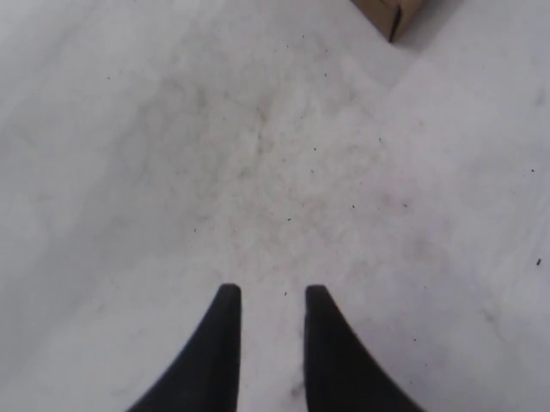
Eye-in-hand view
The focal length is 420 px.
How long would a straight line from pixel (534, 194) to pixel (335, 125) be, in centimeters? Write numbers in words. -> Thirteen centimetres.
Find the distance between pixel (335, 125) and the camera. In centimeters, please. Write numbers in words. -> Twenty-eight centimetres.
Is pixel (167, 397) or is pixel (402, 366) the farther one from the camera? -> Pixel (402, 366).
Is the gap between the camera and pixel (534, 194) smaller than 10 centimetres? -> No.
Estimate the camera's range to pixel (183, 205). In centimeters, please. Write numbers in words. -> Twenty-nine centimetres.
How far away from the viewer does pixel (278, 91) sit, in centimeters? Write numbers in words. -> Twenty-nine centimetres.
